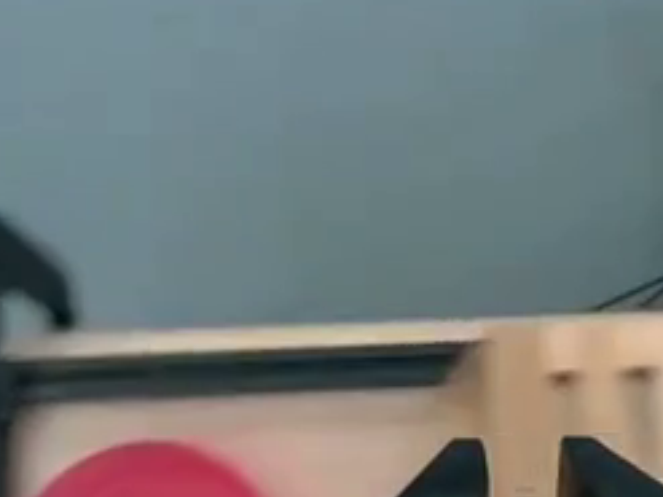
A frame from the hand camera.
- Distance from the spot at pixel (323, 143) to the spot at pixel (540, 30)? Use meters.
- 0.408 m.
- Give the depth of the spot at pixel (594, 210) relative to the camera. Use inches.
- 51.8 in.
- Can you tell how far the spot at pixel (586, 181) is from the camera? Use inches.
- 52.5 in.
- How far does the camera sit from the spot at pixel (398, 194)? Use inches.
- 52.0 in.
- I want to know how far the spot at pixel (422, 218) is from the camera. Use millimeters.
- 1309 mm.
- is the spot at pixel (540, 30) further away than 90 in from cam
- No.
